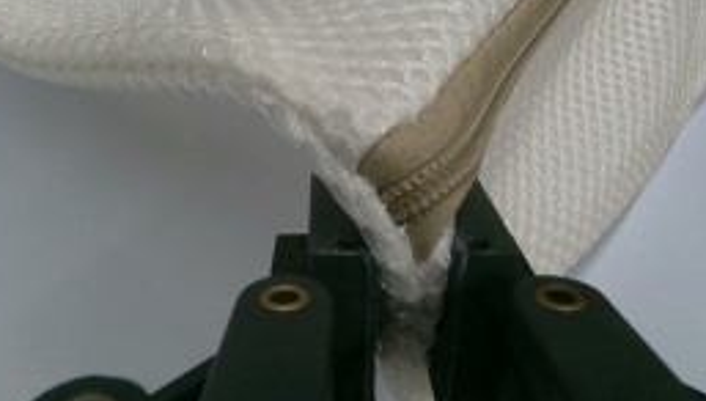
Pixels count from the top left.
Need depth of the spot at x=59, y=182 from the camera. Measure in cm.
It's about 14.9 centimetres away.

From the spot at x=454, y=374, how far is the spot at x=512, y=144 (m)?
Approximately 0.070 metres.

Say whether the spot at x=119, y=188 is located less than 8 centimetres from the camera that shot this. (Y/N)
N

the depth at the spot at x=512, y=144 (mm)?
Roughly 134 millimetres from the viewpoint.

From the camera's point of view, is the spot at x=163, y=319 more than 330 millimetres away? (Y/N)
N

